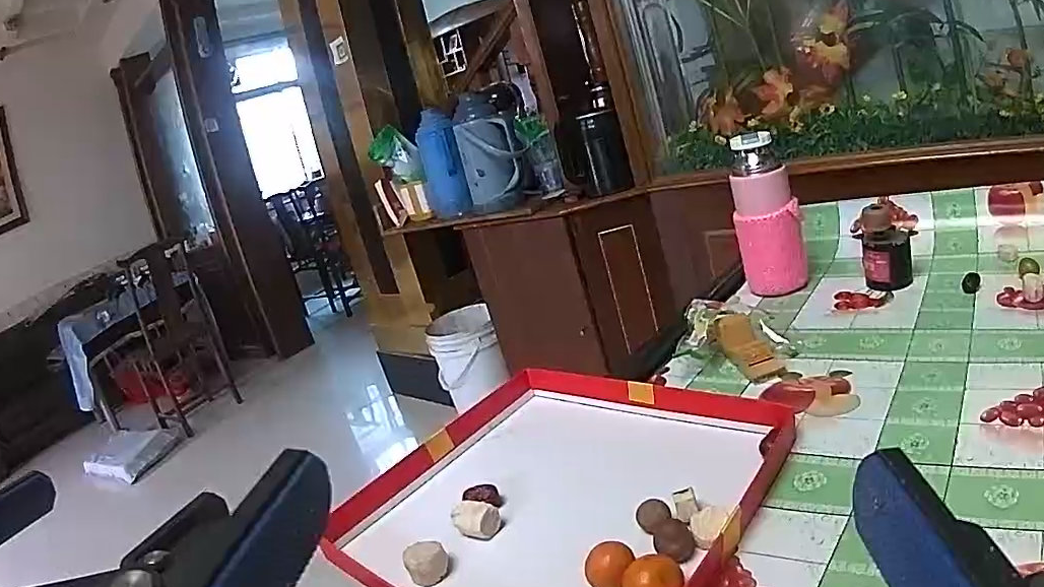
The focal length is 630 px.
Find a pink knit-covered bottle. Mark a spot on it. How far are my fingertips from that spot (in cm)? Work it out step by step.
Where the fingertips would meet: at (594, 451), depth ≈ 12.9 cm
Pink knit-covered bottle: at (768, 210), depth ≈ 67.4 cm
Ahead = object depth − fingertip depth = 67.4 − 12.9 = 54.5 cm
Right of the fingertips ≈ 19.8 cm
Down from the fingertips ≈ -11.2 cm
Straight-line distance = √(ahead² + right² + down²) = √(54.5² + 19.8² + (-11.2)²) = 59.1 cm
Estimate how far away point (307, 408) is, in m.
2.704
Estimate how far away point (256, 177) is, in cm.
346.3
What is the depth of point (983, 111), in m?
1.234
